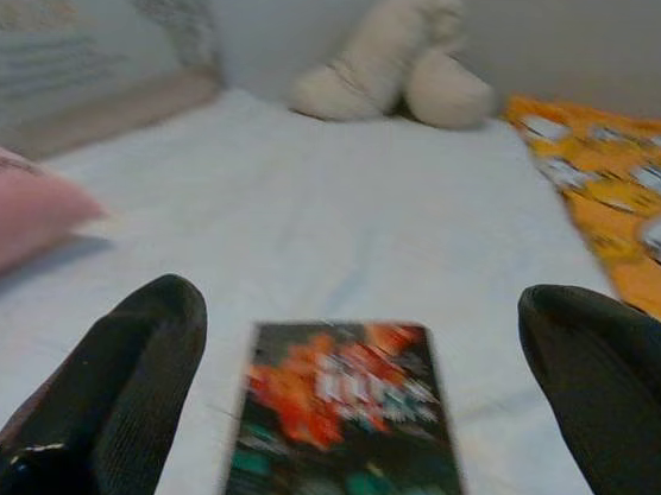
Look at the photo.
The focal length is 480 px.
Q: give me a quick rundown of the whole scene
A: The camera looks out between two dark gripper fingers over a white cloth surface, with a dark, book-like item with a red-orange and green cover between them. A pale stuffed-looking object sits at the back, with an orange patterned cloth on the right. A pink cushion-like item is on the left, and the image is rather blurry.
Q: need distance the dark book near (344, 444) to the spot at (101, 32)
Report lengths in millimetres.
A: 880 mm
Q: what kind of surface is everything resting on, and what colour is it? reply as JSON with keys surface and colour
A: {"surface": "cloth, looks like a bed sheet", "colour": "white"}
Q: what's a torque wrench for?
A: Tightening fasteners to a set torque.
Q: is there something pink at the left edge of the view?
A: Yes, there is.
